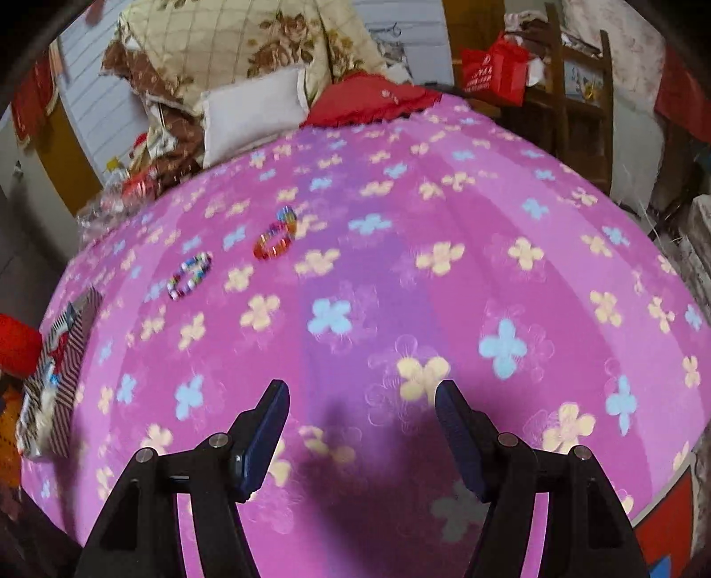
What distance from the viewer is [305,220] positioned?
0.322m

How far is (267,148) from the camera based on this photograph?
57.5cm

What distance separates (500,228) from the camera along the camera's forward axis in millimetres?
250

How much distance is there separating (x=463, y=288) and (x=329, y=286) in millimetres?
116

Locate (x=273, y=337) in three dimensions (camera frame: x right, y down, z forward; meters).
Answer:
(-0.072, 0.019, 0.224)

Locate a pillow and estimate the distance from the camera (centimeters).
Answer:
[253,111], 71.1 centimeters

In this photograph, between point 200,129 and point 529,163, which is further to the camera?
point 200,129

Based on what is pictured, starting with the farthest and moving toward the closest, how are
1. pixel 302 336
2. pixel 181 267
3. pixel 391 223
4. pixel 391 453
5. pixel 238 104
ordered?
pixel 238 104 > pixel 181 267 > pixel 391 223 > pixel 302 336 > pixel 391 453

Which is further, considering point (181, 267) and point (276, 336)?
point (181, 267)

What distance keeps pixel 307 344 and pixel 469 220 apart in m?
0.209

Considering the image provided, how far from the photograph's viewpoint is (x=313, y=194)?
36.4 cm

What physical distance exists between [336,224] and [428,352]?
188mm

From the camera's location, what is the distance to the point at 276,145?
1.868 feet

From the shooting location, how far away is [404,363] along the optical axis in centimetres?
18.7

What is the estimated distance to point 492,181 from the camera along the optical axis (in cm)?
30.9

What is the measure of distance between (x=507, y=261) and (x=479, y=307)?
63 millimetres

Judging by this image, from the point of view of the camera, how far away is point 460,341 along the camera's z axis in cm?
18.7

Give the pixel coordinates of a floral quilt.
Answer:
[249,49]

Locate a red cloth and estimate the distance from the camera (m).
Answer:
(369,105), 0.549 m

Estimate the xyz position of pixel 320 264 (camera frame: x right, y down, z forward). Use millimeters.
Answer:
(-38, -49, 266)
